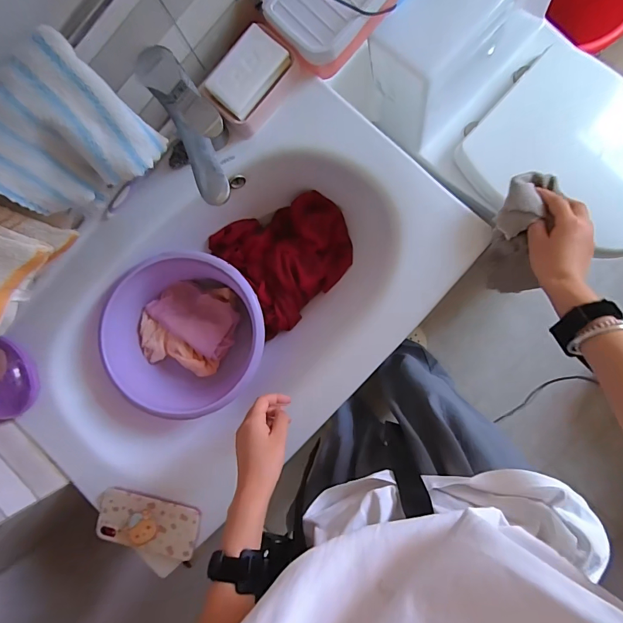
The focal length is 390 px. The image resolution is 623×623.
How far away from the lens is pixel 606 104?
884 mm

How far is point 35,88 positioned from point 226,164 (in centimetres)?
27.3

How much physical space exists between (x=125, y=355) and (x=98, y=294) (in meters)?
0.107

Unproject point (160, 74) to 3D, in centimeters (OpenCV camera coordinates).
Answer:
(-15.9, -24.9, 40.8)

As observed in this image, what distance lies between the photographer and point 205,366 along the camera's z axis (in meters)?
0.668

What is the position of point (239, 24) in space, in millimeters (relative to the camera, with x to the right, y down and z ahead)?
(-98, -393, 532)

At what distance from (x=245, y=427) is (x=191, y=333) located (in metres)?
0.249

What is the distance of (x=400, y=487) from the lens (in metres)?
0.412

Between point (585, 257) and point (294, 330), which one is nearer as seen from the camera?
point (585, 257)

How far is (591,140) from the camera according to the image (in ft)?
3.029

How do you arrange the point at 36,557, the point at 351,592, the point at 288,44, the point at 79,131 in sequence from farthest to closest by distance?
the point at 36,557, the point at 288,44, the point at 79,131, the point at 351,592

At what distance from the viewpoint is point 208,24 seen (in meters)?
0.513

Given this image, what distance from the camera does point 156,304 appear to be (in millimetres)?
668

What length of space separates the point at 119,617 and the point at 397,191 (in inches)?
37.41

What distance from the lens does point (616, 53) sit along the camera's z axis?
1.300 m

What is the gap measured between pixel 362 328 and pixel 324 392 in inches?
4.46

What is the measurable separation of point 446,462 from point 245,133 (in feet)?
1.705

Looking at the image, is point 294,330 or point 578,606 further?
point 294,330

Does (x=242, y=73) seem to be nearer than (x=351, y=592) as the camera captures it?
No

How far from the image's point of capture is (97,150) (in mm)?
374

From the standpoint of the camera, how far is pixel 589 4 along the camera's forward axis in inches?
43.65

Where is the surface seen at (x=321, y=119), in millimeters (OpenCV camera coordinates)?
(14, -277, 559)

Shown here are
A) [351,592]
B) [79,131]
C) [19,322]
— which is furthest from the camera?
[19,322]
